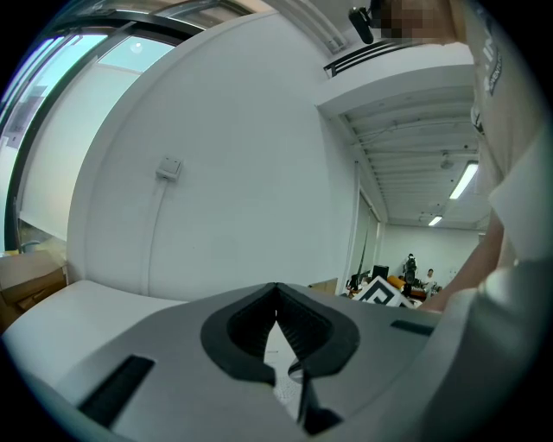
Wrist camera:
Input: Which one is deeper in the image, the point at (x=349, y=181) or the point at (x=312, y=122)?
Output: The point at (x=349, y=181)
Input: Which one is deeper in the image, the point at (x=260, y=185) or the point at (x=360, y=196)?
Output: The point at (x=360, y=196)
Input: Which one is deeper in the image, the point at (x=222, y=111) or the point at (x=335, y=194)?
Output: The point at (x=335, y=194)
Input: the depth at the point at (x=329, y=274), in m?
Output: ~1.25 m
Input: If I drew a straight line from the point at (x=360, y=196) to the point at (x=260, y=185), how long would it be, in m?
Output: ~2.57 m
